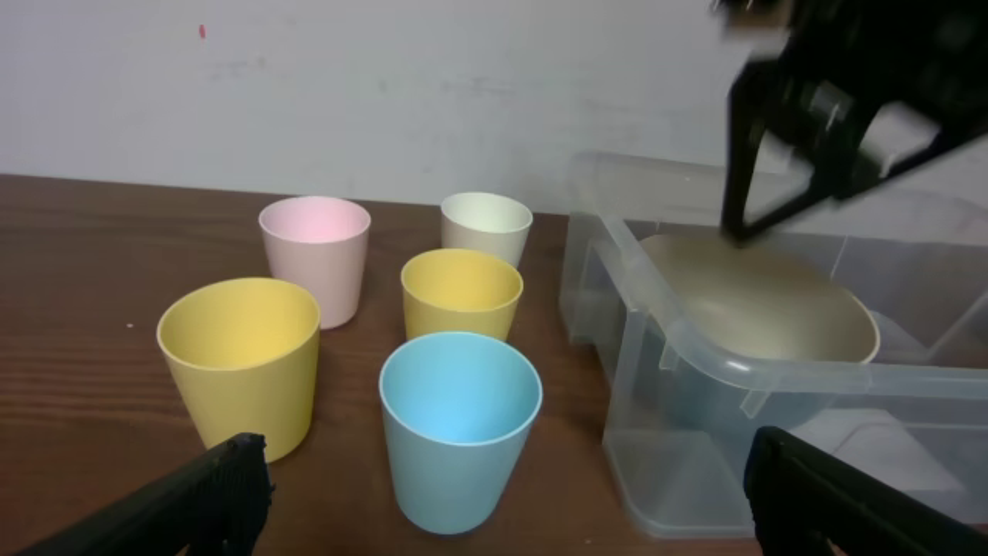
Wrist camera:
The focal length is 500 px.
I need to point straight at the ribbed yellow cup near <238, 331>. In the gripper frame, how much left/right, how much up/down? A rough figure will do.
To line the gripper up with the ribbed yellow cup near <238, 331> in its own frame, it should move 15 centimetres left and 8 centimetres down.
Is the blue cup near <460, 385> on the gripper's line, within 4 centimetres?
nope
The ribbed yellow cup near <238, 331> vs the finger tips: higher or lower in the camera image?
The ribbed yellow cup near <238, 331> is higher in the camera image.
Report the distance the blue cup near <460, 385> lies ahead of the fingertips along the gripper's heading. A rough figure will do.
Looking down the gripper's axis, the fingertips are behind the blue cup near <460, 385> by 15 centimetres.
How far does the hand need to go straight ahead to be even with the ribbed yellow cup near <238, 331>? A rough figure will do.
The forward distance from the fingertips along the gripper's axis to the ribbed yellow cup near <238, 331> is 18 centimetres.
